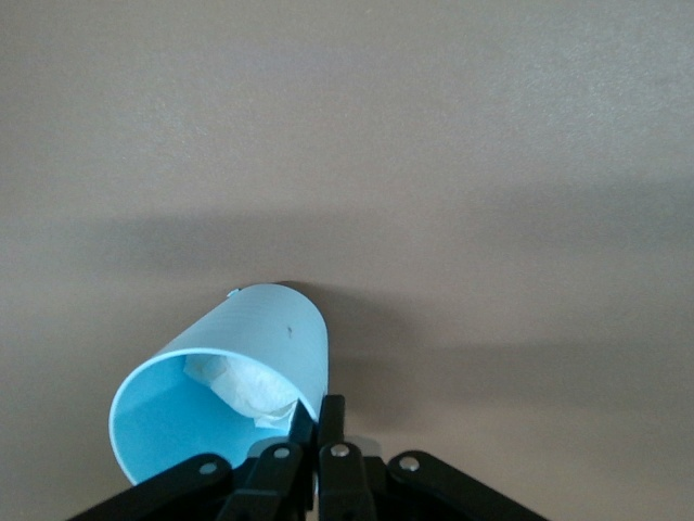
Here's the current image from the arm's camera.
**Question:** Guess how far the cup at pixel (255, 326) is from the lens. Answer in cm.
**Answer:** Approx. 15.6 centimeters

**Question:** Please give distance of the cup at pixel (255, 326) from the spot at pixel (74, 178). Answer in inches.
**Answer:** Approx. 5.3 inches

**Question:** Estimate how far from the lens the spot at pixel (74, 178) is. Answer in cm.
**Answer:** Approx. 21.1 centimeters

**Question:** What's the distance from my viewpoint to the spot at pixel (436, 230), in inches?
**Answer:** Approx. 7.8 inches

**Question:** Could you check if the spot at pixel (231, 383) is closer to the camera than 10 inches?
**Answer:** Yes

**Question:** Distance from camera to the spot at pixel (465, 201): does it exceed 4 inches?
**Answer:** Yes

